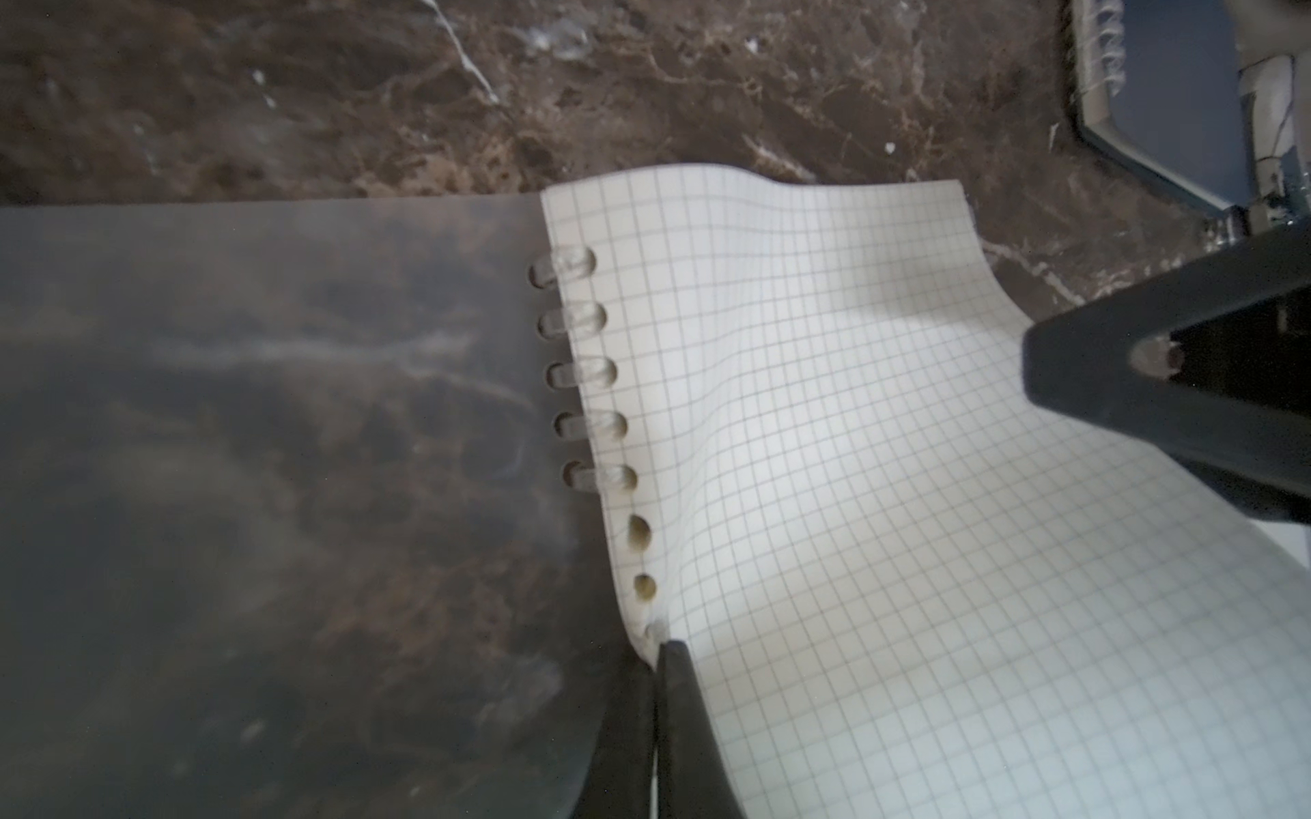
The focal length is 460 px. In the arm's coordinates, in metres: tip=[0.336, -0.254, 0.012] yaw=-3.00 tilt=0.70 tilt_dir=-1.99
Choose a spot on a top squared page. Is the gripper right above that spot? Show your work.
Top squared page: at (852, 497)
Going straight down, the gripper lands at: (640, 656)
Gap right in the image: about 0.051 m
Gap up in the image: about 0.031 m
Image right, in the arm's axes = (cos(yaw), sin(yaw)) = (cos(-3.00), sin(-3.00)) = (-0.990, -0.141)
Image up, in the arm's axes = (-sin(yaw), cos(yaw)) = (0.141, -0.990)
Move = gap right * image right + gap up * image up = 0.051 * (-0.990, -0.141) + 0.031 * (0.141, -0.990) = (-0.046, -0.038) m
Target = tip + move = (0.336, -0.254) + (-0.046, -0.038) = (0.290, -0.292) m
Length of the move = sqrt((-0.046)^2 + (-0.038)^2) = 0.060 m
Lined up (within 0.02 m)? 0.060 >= 0.02, so no
